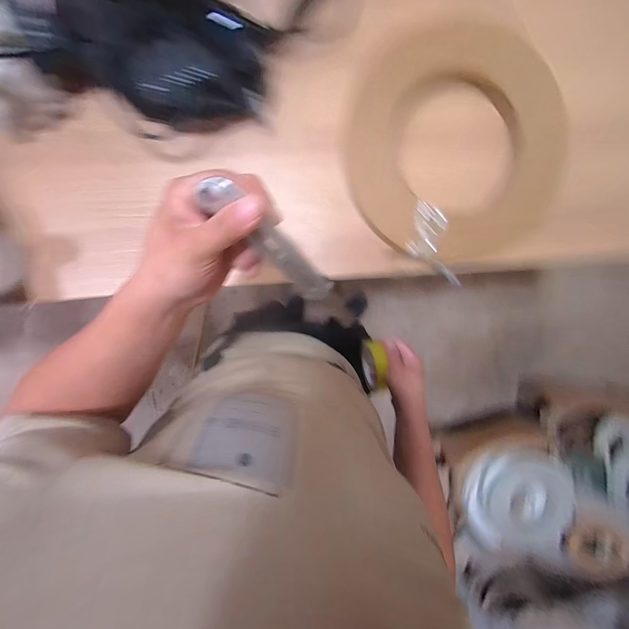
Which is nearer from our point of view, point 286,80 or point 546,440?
point 286,80

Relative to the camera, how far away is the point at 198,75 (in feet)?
1.015

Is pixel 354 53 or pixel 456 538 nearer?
pixel 354 53

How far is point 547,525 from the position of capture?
1.103 m

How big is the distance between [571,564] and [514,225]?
1.564m

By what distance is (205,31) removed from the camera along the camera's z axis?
303mm

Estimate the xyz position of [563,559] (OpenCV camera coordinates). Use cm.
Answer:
(103.1, 101.7, 110.5)

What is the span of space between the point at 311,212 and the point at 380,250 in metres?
0.120

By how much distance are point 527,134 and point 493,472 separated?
4.014ft

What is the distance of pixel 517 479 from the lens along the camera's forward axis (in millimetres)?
1086

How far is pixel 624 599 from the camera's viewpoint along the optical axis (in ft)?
3.047

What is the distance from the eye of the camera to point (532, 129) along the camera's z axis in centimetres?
36.4

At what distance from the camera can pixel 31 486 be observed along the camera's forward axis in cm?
15.6

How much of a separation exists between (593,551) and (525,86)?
1.726 m

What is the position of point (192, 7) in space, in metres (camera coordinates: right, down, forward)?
(-0.137, -0.343, 0.298)

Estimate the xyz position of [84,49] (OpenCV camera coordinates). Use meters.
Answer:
(-0.262, -0.301, 0.303)

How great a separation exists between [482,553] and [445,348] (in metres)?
0.859

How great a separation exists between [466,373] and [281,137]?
4.650 feet

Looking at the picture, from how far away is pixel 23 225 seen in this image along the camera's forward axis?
1.204 feet

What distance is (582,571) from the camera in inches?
43.33
